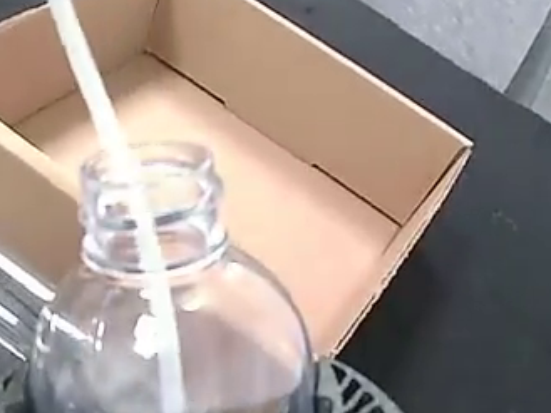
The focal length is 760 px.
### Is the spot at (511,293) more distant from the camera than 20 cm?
Yes

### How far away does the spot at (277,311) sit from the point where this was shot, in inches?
4.6 in

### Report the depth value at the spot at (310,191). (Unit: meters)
0.335 m

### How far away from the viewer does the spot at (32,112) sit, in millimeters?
304 mm

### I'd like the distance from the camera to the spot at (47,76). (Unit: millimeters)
301 mm

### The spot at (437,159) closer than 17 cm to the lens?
No

